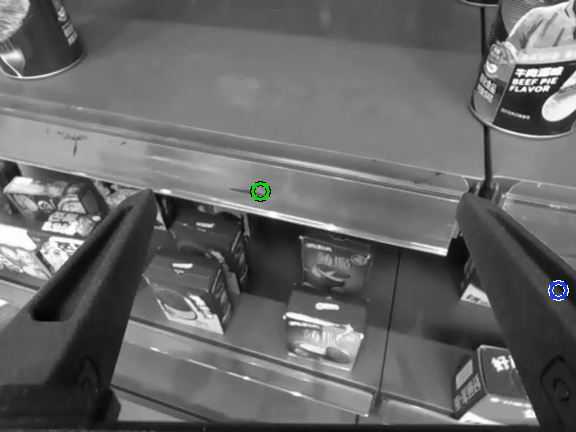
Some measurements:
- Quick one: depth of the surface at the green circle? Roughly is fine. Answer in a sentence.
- In camera coordinates, the surface at the green circle has a depth of 25 centimetres.
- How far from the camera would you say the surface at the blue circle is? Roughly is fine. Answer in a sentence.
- From the viewpoint of this photo, the surface at the blue circle is 8 centimetres away.
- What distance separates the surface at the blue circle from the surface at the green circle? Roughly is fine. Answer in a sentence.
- The direct distance between the surface at the blue circle and the surface at the green circle works out to 19 centimetres.
